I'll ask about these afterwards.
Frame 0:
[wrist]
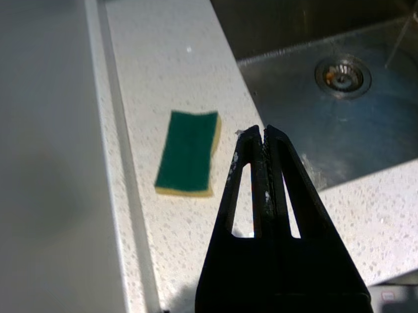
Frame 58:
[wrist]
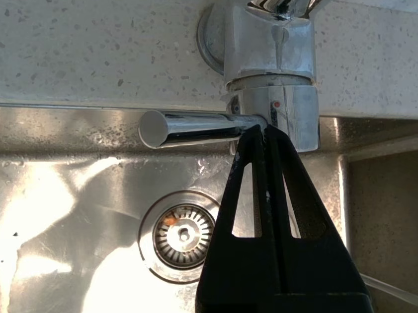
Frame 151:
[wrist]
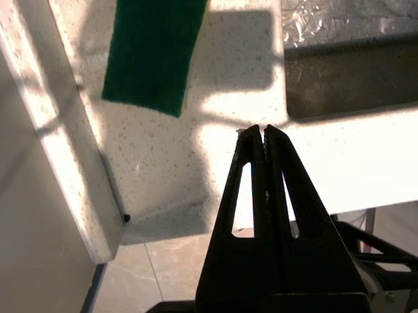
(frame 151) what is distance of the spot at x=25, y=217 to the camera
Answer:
Approximately 19.0 centimeters
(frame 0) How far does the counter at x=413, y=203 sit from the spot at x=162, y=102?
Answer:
Approximately 30.1 centimeters
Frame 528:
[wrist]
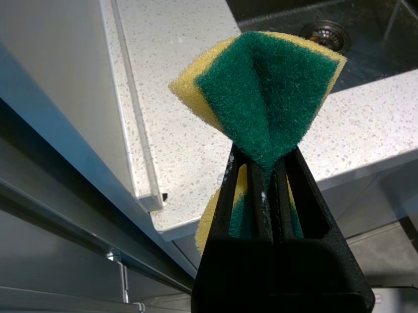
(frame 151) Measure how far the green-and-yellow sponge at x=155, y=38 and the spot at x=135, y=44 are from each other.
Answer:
Approximately 1.4 centimeters
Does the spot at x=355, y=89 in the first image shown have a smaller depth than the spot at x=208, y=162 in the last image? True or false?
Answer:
False
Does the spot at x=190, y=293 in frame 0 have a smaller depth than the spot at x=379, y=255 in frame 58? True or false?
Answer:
True
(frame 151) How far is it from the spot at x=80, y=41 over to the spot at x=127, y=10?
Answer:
Approximately 4.4 centimeters
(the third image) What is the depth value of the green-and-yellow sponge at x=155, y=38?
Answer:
Approximately 21.9 centimeters
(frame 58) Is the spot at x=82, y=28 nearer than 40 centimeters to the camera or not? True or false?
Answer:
True
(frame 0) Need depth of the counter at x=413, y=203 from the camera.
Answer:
Approximately 31.0 centimeters
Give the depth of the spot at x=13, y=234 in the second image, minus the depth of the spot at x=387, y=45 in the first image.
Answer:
-29.1 centimeters
